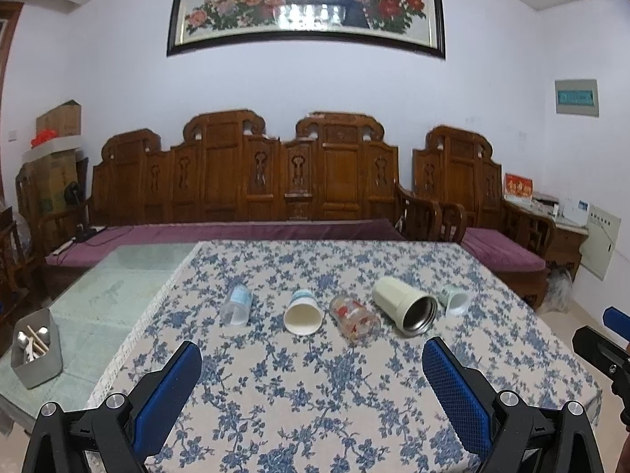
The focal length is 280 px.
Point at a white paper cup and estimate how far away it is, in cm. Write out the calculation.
Pixel: (303, 314)
Edge pixels: (295, 335), (312, 298)
Apparent size = sqrt((312 - 295)^2 + (335 - 298)^2) = 41 px
True size ≈ 8.0 cm
Depth = focal length * true size / apparent size = 280 * 8.0 / 41 = 54.6 cm
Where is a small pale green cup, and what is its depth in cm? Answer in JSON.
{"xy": [453, 300], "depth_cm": 56.0}
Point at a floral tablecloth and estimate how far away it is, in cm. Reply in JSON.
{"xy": [313, 408], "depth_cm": 36.4}
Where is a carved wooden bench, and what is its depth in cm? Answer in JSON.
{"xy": [269, 193], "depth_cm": 154.7}
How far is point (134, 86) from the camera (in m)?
1.289
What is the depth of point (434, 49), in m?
1.245
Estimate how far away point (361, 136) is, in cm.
148.4
